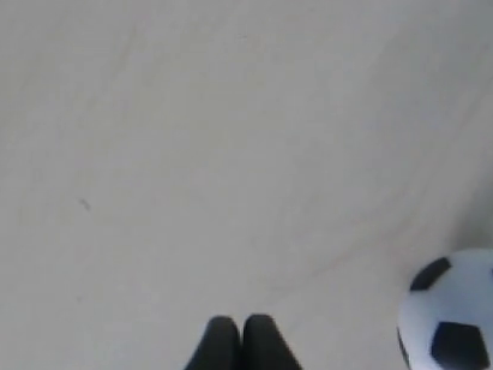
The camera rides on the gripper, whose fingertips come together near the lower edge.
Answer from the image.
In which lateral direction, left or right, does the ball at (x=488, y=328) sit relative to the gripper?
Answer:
Right.
